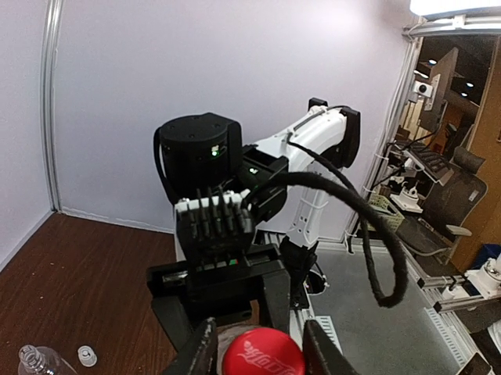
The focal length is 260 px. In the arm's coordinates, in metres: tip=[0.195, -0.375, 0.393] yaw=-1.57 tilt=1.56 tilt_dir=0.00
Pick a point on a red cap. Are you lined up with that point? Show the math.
Red cap: at (262, 355)
Going straight down, the gripper lands at: (260, 331)
Offset right in the picture: about 0.000 m
Offset up in the picture: about -0.014 m
Picture right, in the arm's axes = (cos(yaw), sin(yaw)) = (cos(-1.57), sin(-1.57)) = (0.001, -1.000)
Picture up, in the arm's axes = (-sin(yaw), cos(yaw)) = (1.000, 0.001)
Move = offset right * picture right + offset up * picture up = 0.000 * (0.001, -1.000) + (-0.014) * (1.000, 0.001) = (-0.014, 0.000) m
Target = tip + move = (0.195, -0.375) + (-0.014, 0.000) = (0.181, -0.375) m
Distance to move = sqrt((-0.014)^2 + 0.000^2) = 0.014 m
Lined up (within 0.02 m)? 0.014 < 0.02, so yes
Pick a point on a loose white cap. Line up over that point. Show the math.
Loose white cap: at (86, 355)
Going straight down, the gripper lands at: (260, 331)
Offset right in the picture: about -0.244 m
Offset up in the picture: about 0.119 m (measured parallel to the ground, though from here the point appears below the landing spot)
Picture right, in the arm's axes = (cos(yaw), sin(yaw)) = (cos(-1.57), sin(-1.57)) = (0.001, -1.000)
Picture up, in the arm's axes = (-sin(yaw), cos(yaw)) = (1.000, 0.001)
Move = offset right * picture right + offset up * picture up = -0.244 * (0.001, -1.000) + 0.119 * (1.000, 0.001) = (0.119, 0.244) m
Target = tip + move = (0.195, -0.375) + (0.119, 0.244) = (0.314, -0.131) m
Distance to move = sqrt(0.119^2 + 0.244^2) = 0.271 m
Lined up before moving (within 0.02 m)? 0.271 >= 0.02, so no
